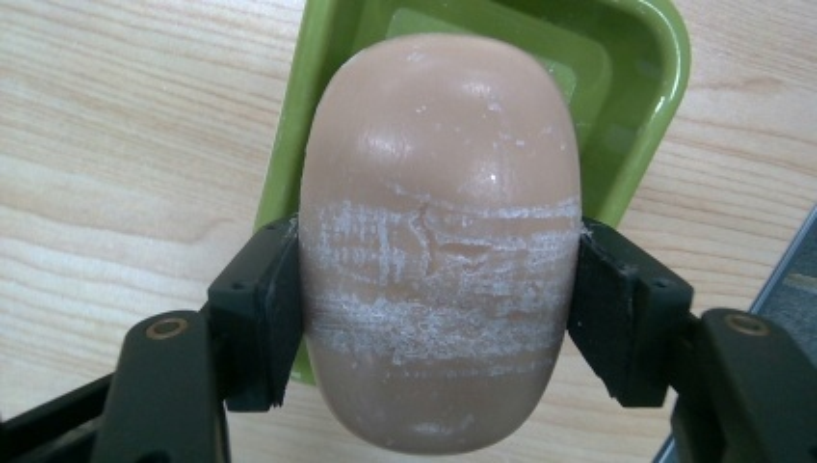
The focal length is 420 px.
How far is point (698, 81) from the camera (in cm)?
13.5
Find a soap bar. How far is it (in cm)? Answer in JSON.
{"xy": [440, 201], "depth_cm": 6.9}
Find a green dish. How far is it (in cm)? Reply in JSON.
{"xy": [607, 43], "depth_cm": 12.3}
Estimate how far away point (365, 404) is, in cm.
8.1
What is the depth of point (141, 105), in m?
0.13
